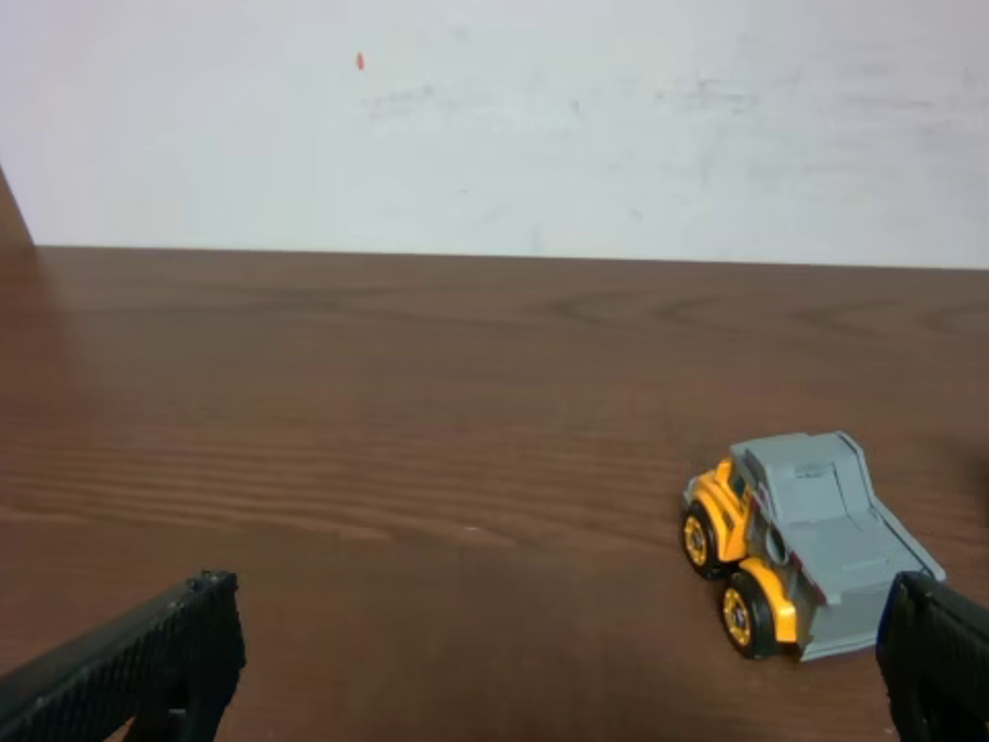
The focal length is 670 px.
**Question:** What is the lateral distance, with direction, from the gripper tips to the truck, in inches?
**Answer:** right 3.5 inches

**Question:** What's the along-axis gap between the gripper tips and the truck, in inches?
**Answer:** 4.9 inches

